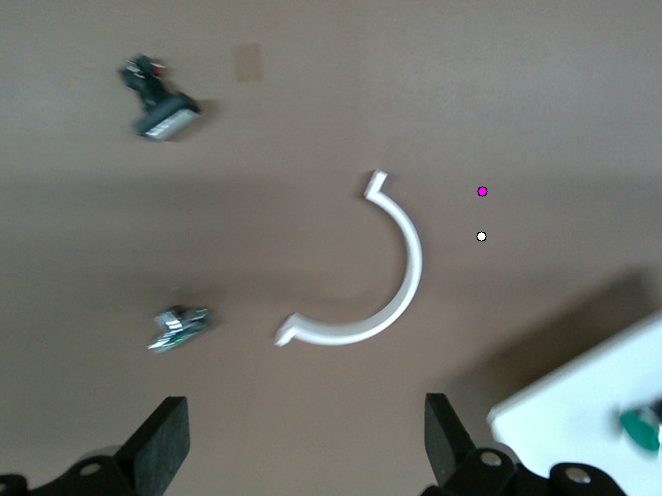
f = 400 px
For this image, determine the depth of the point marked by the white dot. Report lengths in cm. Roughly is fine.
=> 40 cm
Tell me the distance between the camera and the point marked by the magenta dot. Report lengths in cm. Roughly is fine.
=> 38 cm
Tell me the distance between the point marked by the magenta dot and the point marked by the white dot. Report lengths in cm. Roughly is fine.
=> 5 cm
